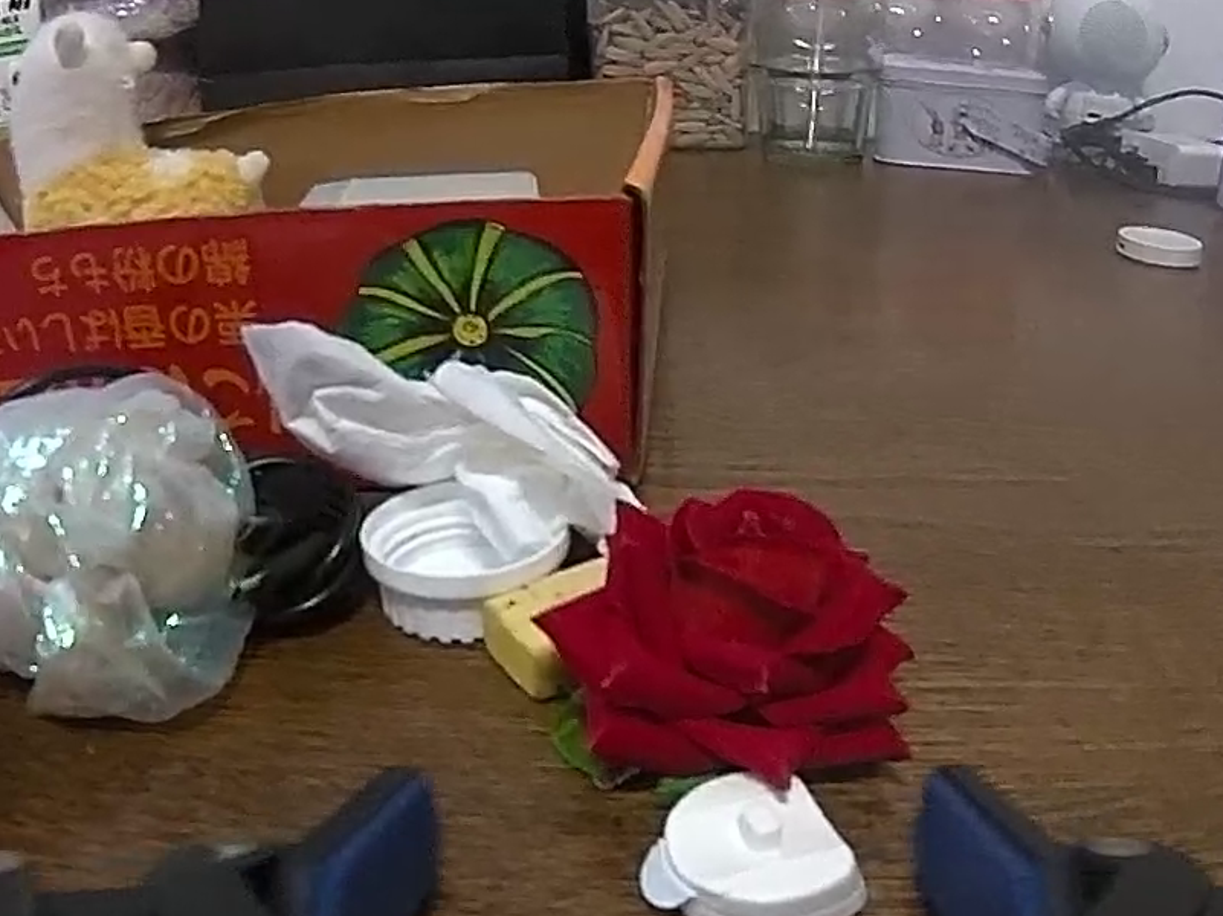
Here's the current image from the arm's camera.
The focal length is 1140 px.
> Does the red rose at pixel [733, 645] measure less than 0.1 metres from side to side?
yep
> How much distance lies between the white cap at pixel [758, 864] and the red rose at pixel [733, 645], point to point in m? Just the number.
0.034
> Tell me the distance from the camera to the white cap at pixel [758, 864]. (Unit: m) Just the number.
0.153
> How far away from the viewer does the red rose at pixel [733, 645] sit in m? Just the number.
0.170
